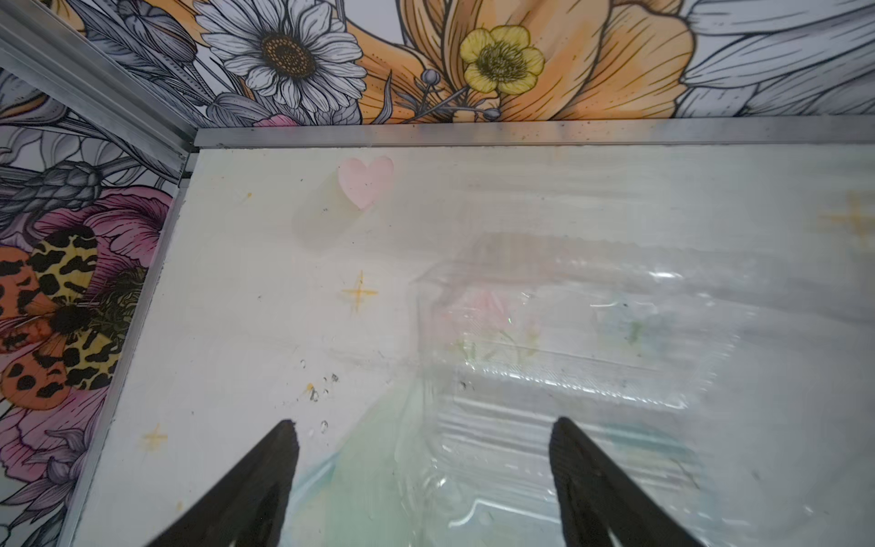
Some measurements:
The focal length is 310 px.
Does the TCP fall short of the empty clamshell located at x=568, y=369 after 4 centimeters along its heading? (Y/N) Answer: Y
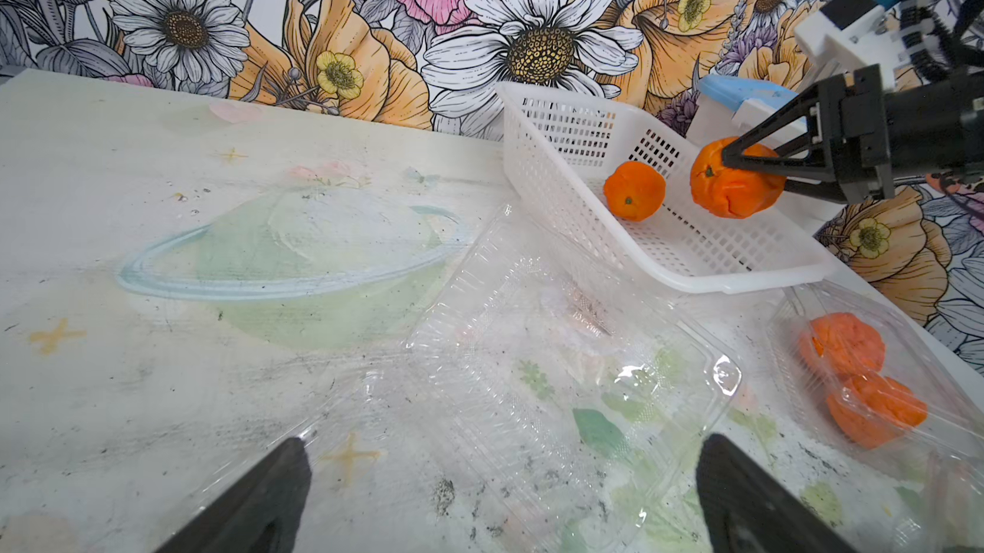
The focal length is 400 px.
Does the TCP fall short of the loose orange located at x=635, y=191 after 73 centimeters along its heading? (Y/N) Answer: N
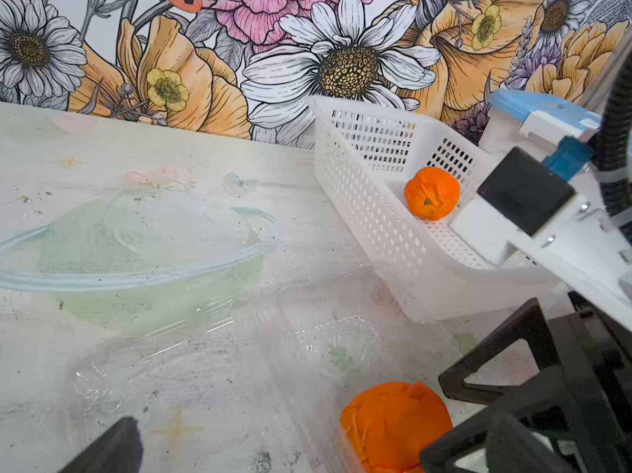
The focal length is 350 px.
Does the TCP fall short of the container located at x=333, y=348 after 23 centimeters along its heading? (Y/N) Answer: N
